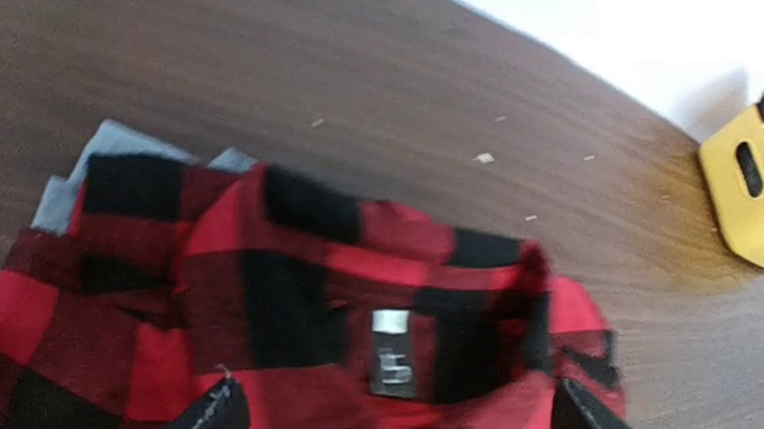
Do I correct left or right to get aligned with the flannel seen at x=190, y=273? In this image, the flannel seen at x=190, y=273 sits on the gripper's left.
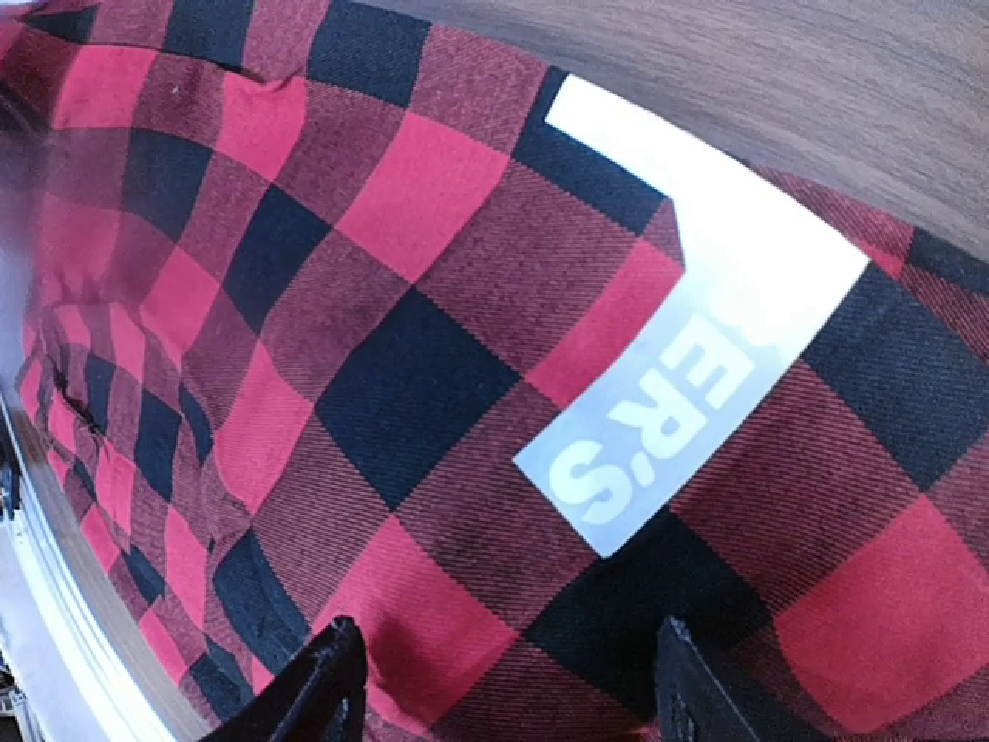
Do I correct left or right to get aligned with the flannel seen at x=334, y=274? In this image, the flannel seen at x=334, y=274 sits on the gripper's left.
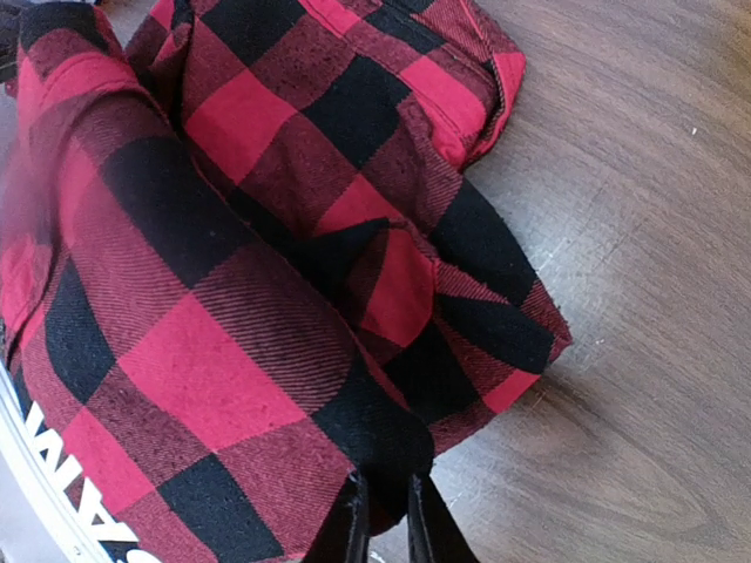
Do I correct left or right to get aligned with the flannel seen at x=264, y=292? In this image, the flannel seen at x=264, y=292 sits on the gripper's left.
